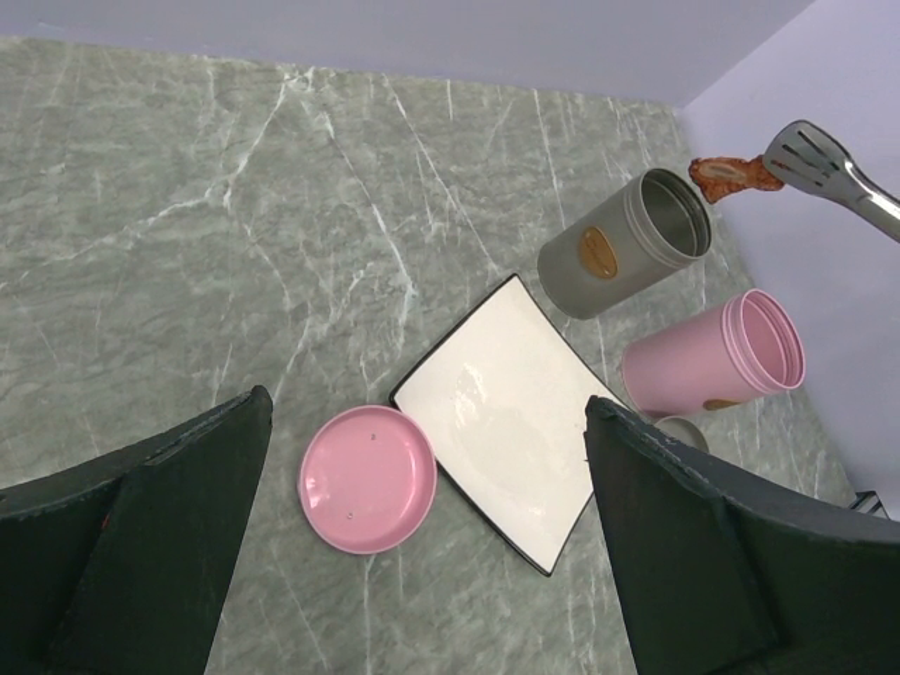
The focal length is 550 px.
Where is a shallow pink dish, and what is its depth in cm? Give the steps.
Pixel: (367, 481)
Edges: (316, 531), (418, 429)
Span in pixels = √((418 − 316)² + (531 − 429)²) = 144 px
Actual span ≈ 11.3 cm
Depth = focal length × actual span / span in pixels = 550 × 11.3 / 144 = 43.2 cm
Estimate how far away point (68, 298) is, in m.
0.389
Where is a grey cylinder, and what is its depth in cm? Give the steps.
Pixel: (648, 231)
Edges: (601, 206), (646, 287)
Span in pixels = √((646 − 601)² + (287 − 206)²) = 93 px
Actual span ≈ 9.5 cm
Depth = focal length × actual span / span in pixels = 550 × 9.5 / 93 = 56.2 cm
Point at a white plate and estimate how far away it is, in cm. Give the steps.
Pixel: (498, 394)
Edges: (449, 334), (586, 502)
Span in pixels = √((586 − 449)² + (502 − 334)²) = 217 px
Actual span ≈ 21.2 cm
Depth = focal length × actual span / span in pixels = 550 × 21.2 / 217 = 53.7 cm
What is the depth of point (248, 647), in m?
0.373
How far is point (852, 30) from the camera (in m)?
0.769
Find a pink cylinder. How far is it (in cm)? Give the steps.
Pixel: (736, 352)
Edges: (697, 315), (726, 405)
Span in pixels = √((726 − 697)² + (405 − 315)²) = 95 px
Actual span ≈ 9.9 cm
Depth = focal length × actual span / span in pixels = 550 × 9.9 / 95 = 57.3 cm
